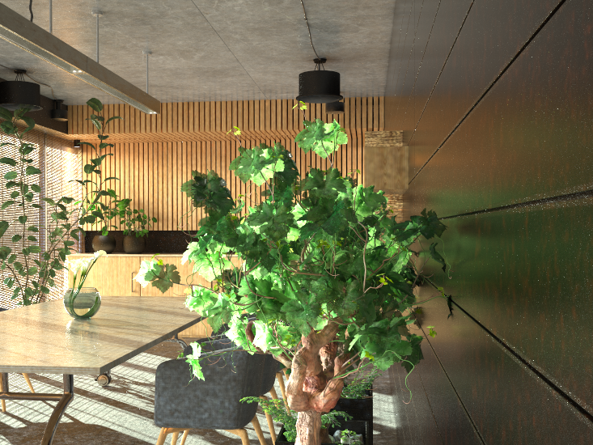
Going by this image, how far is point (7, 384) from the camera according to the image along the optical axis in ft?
14.5

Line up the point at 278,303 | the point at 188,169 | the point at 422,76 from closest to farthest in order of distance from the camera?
the point at 278,303, the point at 422,76, the point at 188,169

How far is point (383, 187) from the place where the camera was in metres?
4.02

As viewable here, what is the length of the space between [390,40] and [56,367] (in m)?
4.85

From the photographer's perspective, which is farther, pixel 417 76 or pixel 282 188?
pixel 417 76

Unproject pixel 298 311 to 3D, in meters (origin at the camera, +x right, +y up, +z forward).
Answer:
(0.01, -0.22, 1.74)

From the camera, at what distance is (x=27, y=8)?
5.97 m

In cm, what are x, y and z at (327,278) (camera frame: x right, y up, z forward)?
(8, -15, 187)

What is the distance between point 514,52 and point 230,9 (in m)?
5.30

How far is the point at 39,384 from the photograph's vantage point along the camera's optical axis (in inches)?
294

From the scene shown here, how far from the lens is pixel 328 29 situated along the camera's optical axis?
6.72 metres

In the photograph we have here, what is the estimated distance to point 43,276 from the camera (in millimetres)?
9236

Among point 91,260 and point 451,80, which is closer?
point 451,80

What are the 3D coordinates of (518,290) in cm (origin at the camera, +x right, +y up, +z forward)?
(32, -10, 105)

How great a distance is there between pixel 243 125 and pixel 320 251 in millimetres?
8377

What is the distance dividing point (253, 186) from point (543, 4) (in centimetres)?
1053

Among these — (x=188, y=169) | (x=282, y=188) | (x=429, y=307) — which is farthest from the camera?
(x=188, y=169)

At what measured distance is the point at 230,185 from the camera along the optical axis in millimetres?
11631

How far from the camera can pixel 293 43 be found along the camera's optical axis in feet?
23.6

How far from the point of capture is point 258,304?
6.27 ft

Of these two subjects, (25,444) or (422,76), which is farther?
(25,444)

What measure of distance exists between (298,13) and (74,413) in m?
4.03

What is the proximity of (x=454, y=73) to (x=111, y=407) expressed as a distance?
18.2ft
